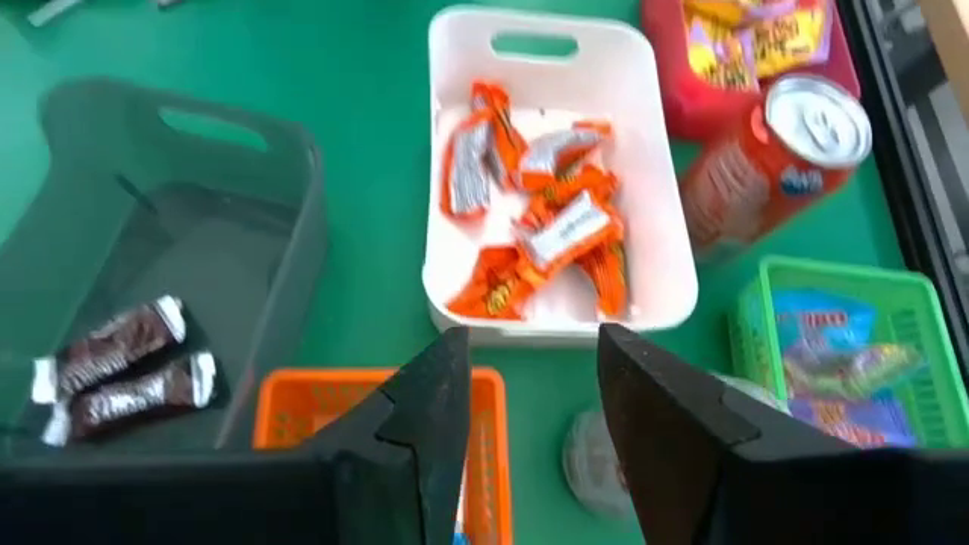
With the orange tray at (308, 395) and the green tray at (897, 292) compared, the object at the greater distance from the fingertips is the green tray.
The gripper backs away from the white tray at (597, 84) by moving to the left.
Vertical direction in the photo, the white tray at (597, 84) to the orange tray at (308, 395): down.
